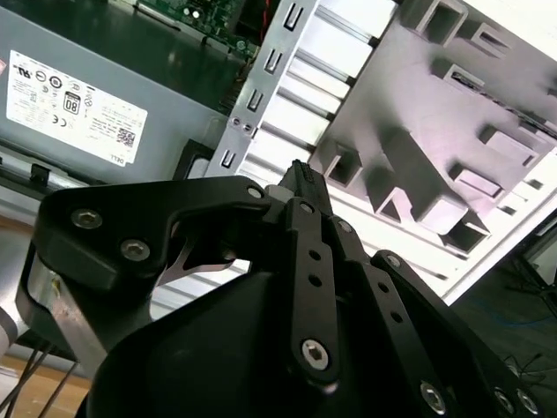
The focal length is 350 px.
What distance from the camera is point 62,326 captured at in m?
0.076

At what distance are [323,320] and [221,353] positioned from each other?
0.022 meters

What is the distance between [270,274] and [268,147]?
0.298 meters

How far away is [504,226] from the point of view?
0.423 metres

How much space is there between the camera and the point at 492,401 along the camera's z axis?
76 mm

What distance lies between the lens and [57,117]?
0.206 meters

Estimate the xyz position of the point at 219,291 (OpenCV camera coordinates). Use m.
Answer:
(-0.013, 0.019, 0.080)

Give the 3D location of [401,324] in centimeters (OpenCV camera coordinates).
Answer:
(3.0, 2.8, 8.5)

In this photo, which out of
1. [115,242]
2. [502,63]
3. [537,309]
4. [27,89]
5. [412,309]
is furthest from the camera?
[537,309]

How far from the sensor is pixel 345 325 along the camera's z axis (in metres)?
0.089

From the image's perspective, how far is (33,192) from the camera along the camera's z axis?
217mm

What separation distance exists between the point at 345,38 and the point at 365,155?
0.119m

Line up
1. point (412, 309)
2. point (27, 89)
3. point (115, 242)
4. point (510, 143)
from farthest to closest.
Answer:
1. point (510, 143)
2. point (27, 89)
3. point (412, 309)
4. point (115, 242)

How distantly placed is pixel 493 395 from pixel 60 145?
0.243m

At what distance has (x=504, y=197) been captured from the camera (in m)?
0.397

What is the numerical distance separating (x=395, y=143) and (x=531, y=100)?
136 millimetres

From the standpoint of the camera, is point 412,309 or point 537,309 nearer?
point 412,309

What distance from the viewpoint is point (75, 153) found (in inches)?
8.54

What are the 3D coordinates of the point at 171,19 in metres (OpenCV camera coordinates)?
(-0.096, -0.169, 0.307)

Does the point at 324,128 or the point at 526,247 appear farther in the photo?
the point at 526,247

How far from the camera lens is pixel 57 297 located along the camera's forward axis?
7.6cm

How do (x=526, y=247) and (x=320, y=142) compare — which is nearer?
(x=320, y=142)

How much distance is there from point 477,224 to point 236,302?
0.372 metres
